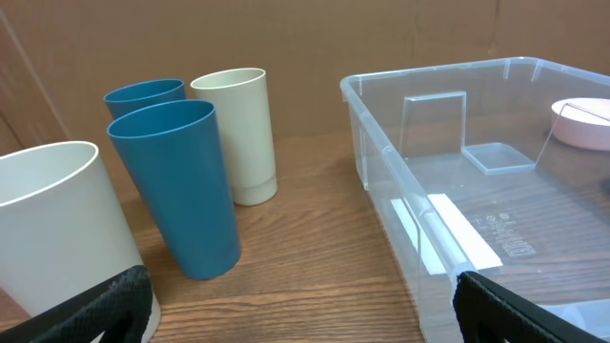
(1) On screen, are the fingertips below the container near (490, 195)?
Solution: yes
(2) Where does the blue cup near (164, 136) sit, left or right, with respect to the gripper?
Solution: left
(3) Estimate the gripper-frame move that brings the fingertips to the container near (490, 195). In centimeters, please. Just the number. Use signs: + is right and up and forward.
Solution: [+22.9, -12.2, +26.0]
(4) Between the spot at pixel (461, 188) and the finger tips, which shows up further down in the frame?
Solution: the finger tips
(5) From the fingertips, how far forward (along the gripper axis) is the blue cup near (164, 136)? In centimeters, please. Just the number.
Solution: 14.8
